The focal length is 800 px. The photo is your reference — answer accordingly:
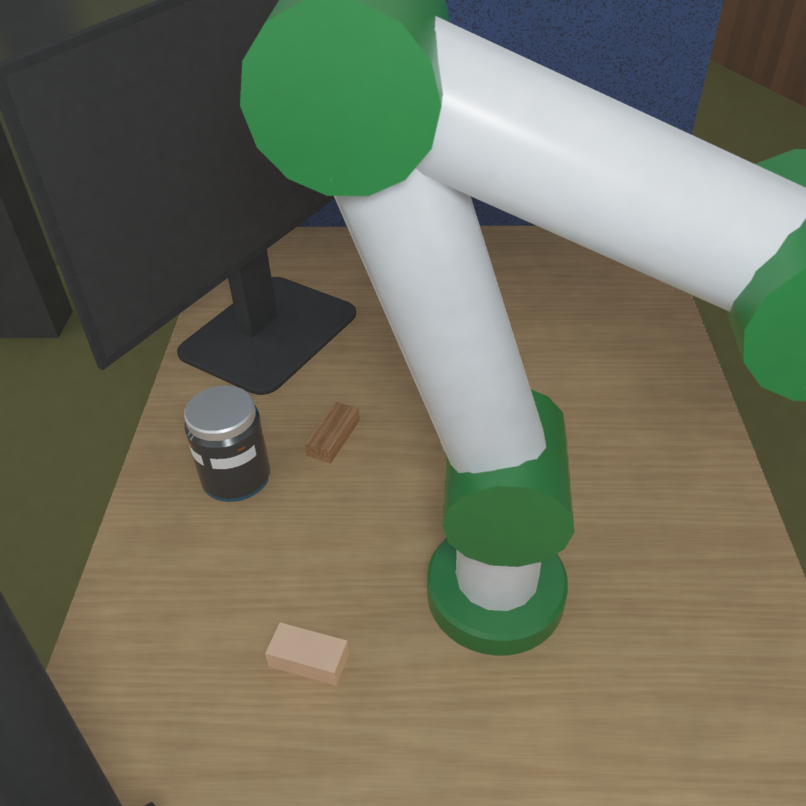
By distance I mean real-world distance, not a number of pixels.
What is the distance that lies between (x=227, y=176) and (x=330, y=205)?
38.6 centimetres

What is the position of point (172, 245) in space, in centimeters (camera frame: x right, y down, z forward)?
(-25.9, -17.7, 89.7)

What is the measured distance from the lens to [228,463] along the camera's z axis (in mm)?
854

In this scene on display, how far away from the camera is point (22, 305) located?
2500 mm

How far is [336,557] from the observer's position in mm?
846

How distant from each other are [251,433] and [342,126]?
0.48m

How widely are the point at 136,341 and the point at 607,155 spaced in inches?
24.87

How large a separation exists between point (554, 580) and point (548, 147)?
47.5 cm

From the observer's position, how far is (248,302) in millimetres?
1068

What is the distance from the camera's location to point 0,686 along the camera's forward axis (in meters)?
0.39

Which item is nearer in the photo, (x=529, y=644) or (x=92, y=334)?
(x=529, y=644)

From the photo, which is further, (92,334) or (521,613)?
(92,334)

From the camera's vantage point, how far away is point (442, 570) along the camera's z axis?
79.0 centimetres

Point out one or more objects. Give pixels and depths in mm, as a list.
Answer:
- monitor (166, 189): 858 mm
- jar (227, 443): 838 mm

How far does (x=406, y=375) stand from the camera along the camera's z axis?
1.05 metres

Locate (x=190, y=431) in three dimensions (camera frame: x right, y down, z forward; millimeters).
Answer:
(-224, 30, 842)

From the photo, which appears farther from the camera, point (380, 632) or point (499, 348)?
point (380, 632)

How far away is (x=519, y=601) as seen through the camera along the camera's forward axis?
0.75 metres
